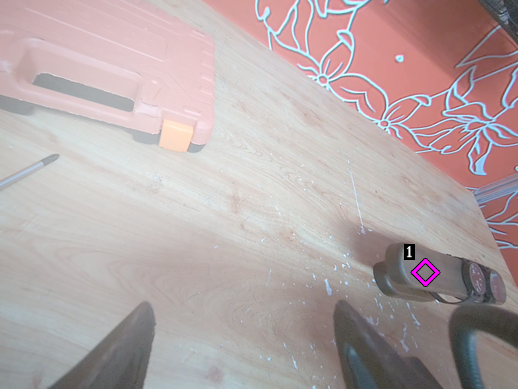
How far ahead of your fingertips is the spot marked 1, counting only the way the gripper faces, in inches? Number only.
4.6
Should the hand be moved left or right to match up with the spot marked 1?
right
